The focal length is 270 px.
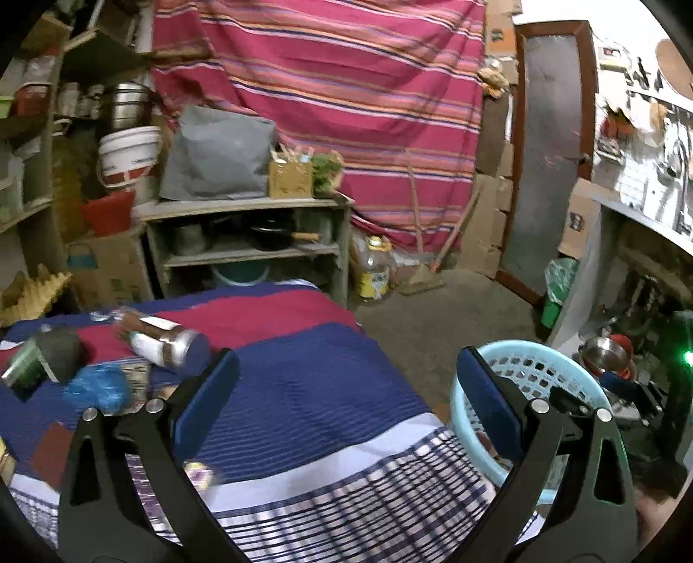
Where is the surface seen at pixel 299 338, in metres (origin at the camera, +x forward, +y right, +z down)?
(0.328, -0.059, 0.079)

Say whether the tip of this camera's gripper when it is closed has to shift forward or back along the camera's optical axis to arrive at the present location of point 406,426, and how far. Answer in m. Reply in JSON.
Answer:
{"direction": "forward", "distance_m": 0.090}

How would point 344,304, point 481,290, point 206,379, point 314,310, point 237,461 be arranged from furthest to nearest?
point 481,290 > point 344,304 > point 314,310 > point 237,461 > point 206,379

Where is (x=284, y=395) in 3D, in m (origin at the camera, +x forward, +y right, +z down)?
(0.251, -0.064, 0.123)

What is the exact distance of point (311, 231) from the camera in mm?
1018

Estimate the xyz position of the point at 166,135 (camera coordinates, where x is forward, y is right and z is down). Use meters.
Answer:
(0.873, -0.801, -0.627)

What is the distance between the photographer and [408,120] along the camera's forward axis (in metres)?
1.27

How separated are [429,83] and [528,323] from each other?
1462mm

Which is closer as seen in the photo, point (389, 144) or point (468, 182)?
point (389, 144)

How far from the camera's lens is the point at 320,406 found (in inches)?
9.55

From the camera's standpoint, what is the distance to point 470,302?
1.42 metres

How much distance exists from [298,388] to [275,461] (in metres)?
0.09

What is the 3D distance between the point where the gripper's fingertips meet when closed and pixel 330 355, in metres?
0.18

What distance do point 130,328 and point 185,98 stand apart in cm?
117.2

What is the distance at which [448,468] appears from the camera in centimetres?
17.2

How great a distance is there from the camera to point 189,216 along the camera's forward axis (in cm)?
88.6

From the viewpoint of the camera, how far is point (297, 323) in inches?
13.96

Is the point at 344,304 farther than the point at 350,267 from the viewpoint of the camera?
No

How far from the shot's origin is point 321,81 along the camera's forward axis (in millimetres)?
1020

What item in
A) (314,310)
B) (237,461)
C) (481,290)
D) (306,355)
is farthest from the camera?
(481,290)

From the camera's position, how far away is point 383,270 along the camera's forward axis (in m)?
1.31

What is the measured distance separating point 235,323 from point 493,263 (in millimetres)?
1763

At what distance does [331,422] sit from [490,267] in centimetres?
178.1

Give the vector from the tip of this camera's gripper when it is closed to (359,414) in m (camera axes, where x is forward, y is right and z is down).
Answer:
(0.105, 0.013, 0.100)

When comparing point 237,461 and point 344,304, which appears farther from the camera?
point 344,304

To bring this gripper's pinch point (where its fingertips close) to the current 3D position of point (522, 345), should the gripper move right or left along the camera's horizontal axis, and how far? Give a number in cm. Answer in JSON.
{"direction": "right", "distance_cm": 25.6}

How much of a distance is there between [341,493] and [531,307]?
5.486ft
